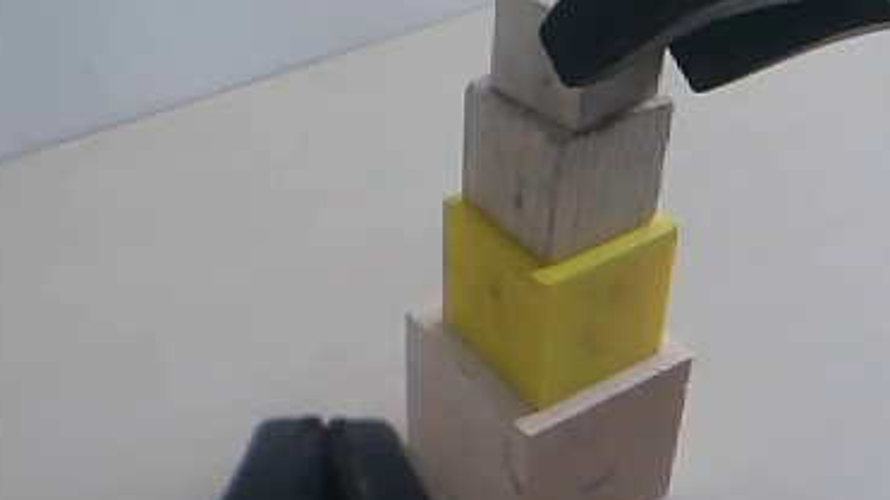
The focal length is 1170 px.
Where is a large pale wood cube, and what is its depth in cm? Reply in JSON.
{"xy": [527, 484], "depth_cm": 39.9}
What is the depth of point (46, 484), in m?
0.471
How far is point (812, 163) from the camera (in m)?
0.629
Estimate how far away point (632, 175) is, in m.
0.364
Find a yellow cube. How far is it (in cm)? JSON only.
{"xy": [558, 328], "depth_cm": 37.4}
